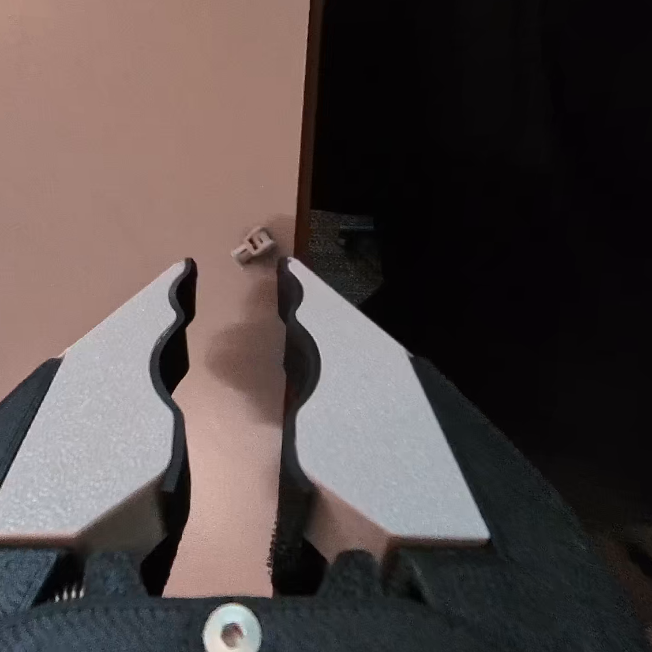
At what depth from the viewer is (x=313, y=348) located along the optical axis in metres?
0.098

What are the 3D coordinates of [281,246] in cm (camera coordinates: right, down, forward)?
(-1.8, -3.0, 17.2)

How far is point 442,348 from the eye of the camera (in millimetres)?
330

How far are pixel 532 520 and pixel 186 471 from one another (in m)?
0.051

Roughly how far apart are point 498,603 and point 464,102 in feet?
1.011

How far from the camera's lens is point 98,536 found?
0.059 meters

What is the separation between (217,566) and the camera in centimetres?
18.0

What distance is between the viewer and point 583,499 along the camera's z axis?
1.035 ft

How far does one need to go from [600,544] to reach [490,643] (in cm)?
98.2

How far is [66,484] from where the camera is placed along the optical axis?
6.3 centimetres

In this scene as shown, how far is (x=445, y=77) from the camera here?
317 mm

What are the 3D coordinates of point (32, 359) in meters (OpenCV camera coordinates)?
(-0.129, 0.015, 0.182)

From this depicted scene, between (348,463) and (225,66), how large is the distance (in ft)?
0.519

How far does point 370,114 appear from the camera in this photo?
357 millimetres

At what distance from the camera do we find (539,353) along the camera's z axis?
11.79 inches

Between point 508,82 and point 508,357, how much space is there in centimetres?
16.1

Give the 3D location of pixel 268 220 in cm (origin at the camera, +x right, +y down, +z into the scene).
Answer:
(-2.3, -3.9, 17.1)
